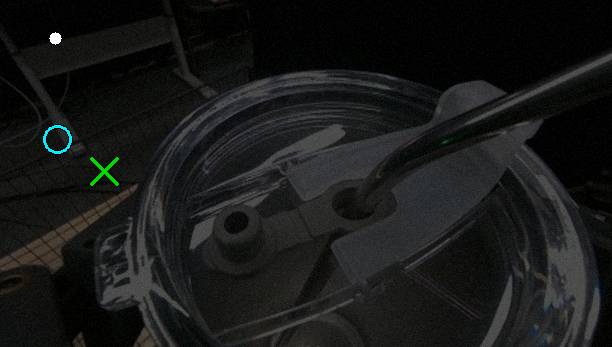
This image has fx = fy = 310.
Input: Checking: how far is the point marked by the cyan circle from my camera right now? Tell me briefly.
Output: Approximately 5.1 ft.
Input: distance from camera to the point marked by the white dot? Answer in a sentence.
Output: I'd say 5.3 ft.
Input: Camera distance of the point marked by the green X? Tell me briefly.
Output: Somewhere near 4.7 ft.
